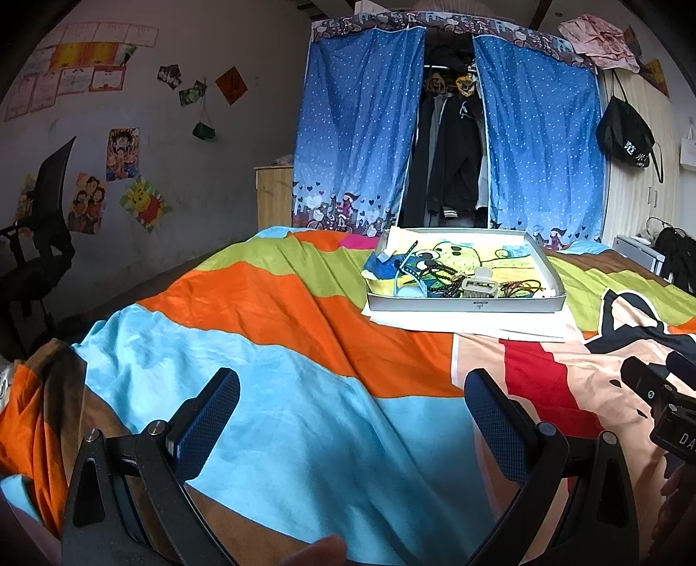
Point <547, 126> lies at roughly 0.793 metres from the camera.
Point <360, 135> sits 1.117 metres from the camera.
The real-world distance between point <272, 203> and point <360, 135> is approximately 0.762 metres.
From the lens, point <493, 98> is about 0.827 metres away.
